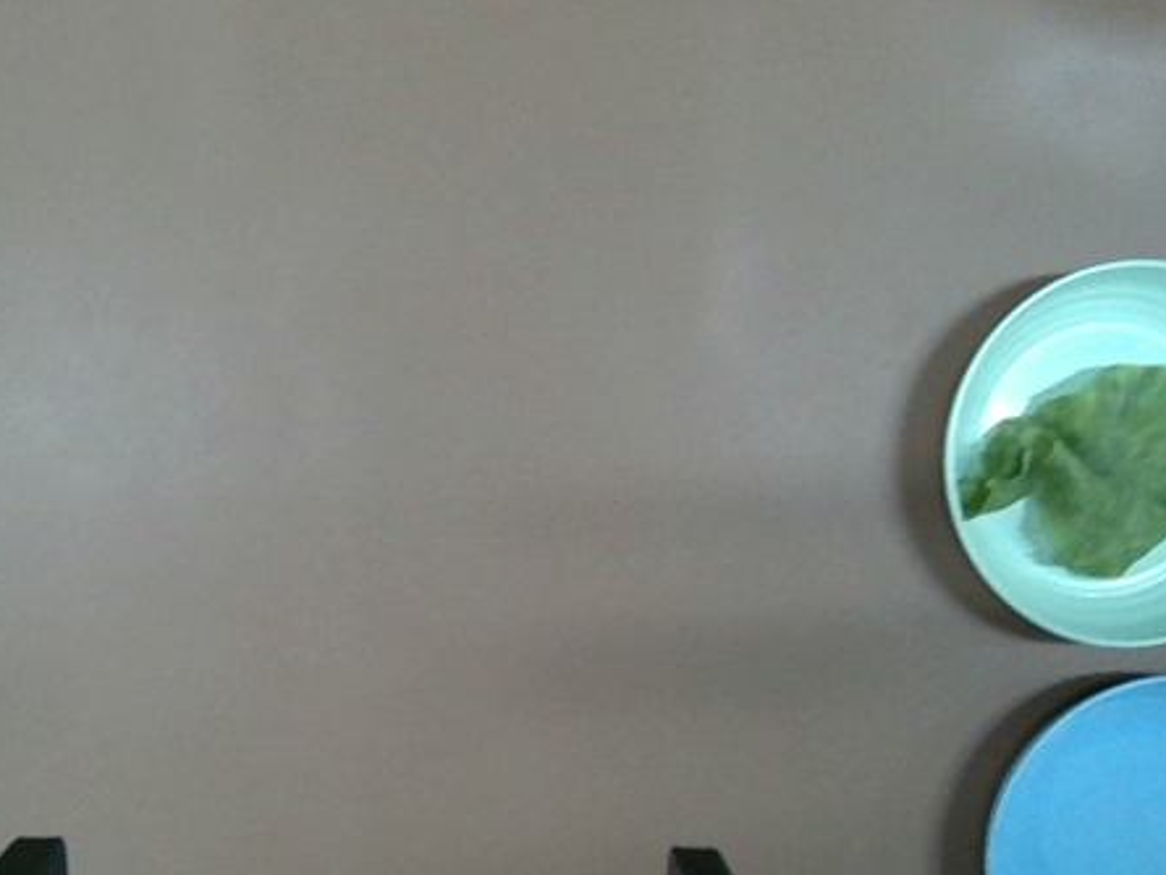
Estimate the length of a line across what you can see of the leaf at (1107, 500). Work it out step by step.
Actual size ≈ 10.0 cm
Edges: (1049, 398), (1140, 557)
Size in pixels = √((1140 - 1049)² + (557 - 398)²) = 183 px
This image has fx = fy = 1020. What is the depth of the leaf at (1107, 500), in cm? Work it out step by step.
Depth = focal length · actual size / size in pixels = 1020 · 10.0 / 183 = 55.7 cm
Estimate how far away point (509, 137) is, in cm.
52.6
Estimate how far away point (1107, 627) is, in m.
0.529
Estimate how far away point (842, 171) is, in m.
0.531
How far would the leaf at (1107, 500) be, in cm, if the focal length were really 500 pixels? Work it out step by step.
Depth = focal length · actual size / size in pixels = 500 · 10.0 / 183 = 27.3 cm
